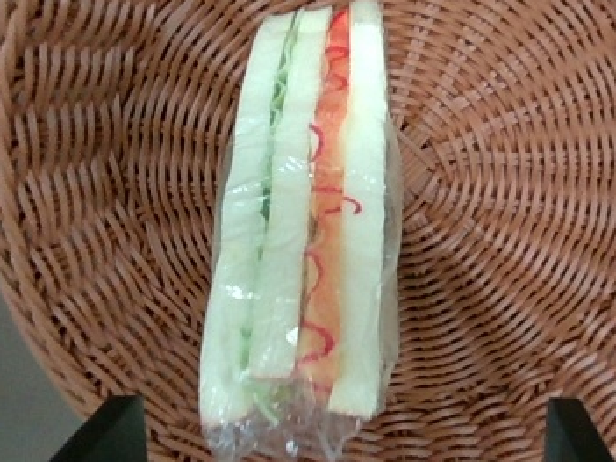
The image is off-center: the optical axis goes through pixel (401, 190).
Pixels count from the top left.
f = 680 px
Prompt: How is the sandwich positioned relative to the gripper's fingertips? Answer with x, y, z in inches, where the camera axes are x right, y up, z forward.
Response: (-0.6, 1.6, 1.2)

